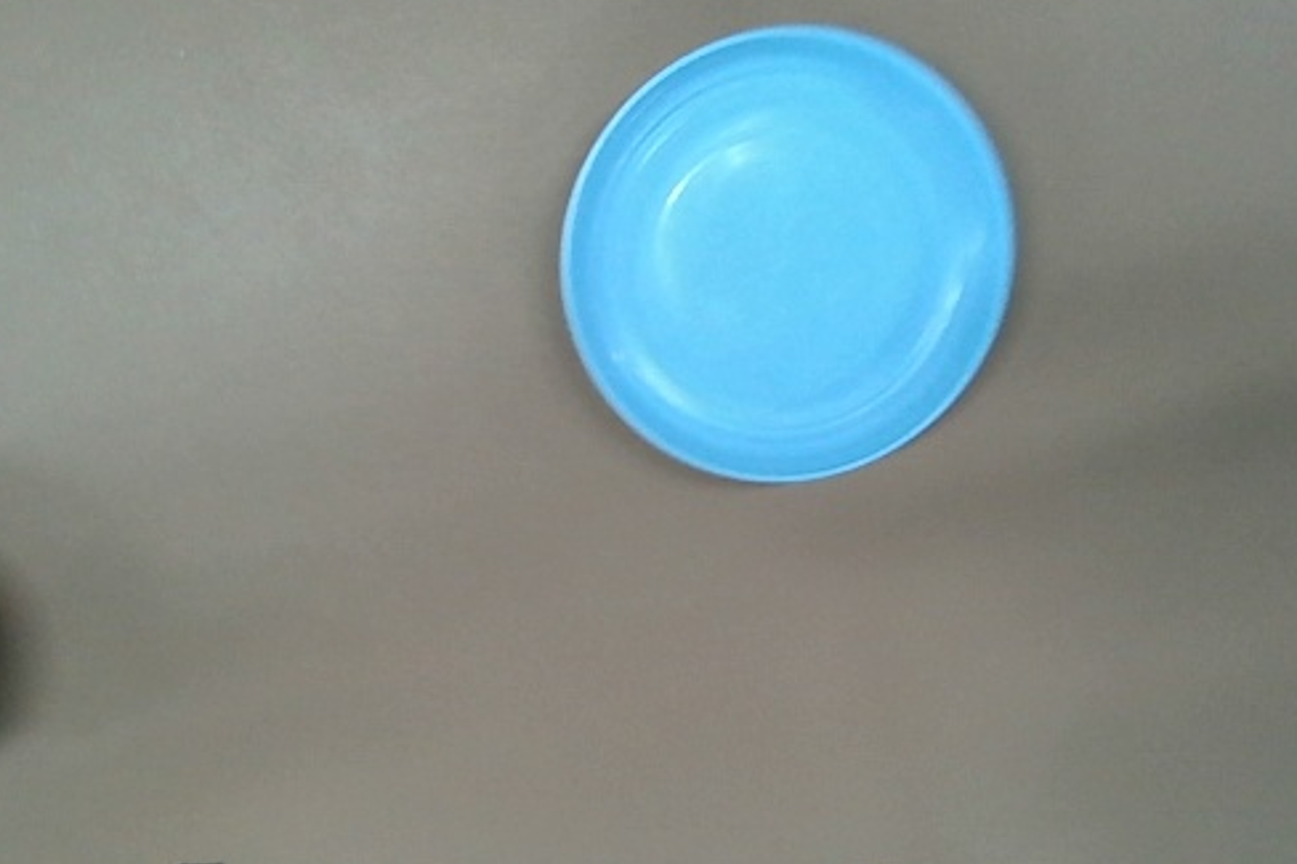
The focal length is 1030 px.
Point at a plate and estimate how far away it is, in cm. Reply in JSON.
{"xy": [790, 235], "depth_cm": 47.9}
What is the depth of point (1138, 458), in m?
0.493
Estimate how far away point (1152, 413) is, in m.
0.486
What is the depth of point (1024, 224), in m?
0.468
